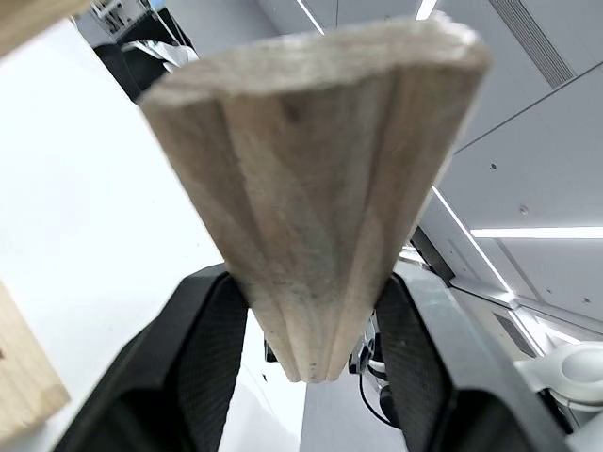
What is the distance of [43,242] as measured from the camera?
0.725ft

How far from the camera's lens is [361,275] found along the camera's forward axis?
0.072 metres

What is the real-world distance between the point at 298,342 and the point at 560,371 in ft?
1.057

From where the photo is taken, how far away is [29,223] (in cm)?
21.9

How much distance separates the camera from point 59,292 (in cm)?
20.6

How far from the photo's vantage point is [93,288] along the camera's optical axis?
235 millimetres

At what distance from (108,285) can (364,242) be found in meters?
0.268

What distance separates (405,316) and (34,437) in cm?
18.5

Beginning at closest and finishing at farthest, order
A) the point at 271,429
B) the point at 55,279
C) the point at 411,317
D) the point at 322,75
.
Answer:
the point at 322,75, the point at 411,317, the point at 55,279, the point at 271,429

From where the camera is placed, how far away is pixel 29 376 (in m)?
0.145

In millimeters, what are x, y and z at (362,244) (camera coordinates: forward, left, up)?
(63, -12, 0)

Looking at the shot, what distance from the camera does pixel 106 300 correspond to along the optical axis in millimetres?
239

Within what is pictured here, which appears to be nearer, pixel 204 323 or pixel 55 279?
pixel 204 323

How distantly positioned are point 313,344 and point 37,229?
24.9cm

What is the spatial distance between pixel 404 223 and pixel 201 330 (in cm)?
4.9

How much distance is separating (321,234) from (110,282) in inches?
10.47

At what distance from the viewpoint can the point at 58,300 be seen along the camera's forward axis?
0.201 m

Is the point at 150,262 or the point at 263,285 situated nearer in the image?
the point at 263,285

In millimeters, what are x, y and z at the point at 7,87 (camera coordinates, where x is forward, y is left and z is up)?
(295, 320, 170)

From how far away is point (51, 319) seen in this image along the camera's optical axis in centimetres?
18.6

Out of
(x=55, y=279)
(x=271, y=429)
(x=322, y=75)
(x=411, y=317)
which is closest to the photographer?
(x=322, y=75)

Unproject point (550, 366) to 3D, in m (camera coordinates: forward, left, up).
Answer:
(0.295, -0.252, -0.125)
